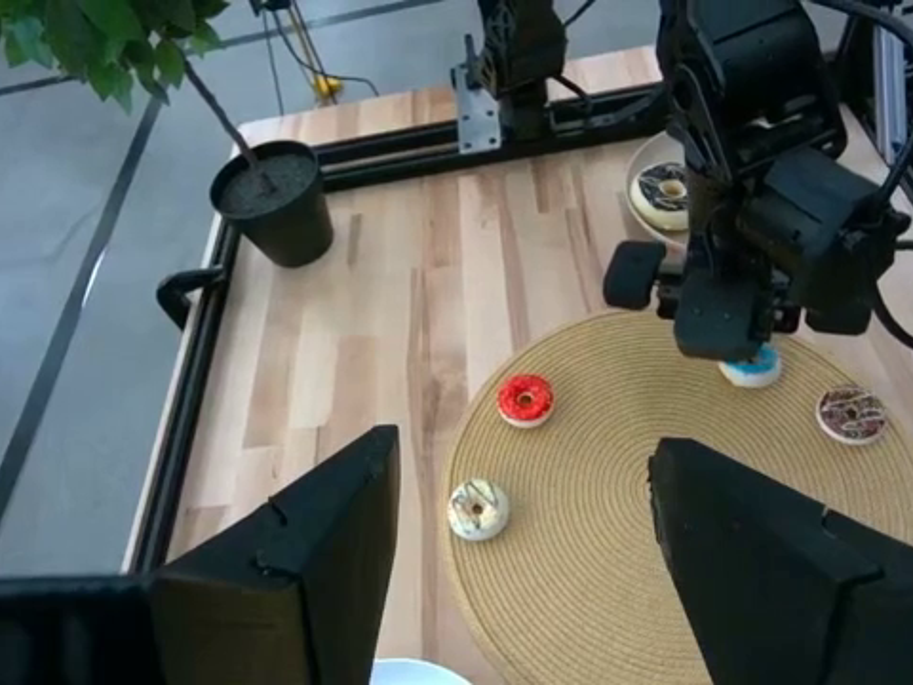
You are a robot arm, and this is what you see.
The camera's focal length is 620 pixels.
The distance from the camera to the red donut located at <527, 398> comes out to 54.0 centimeters.
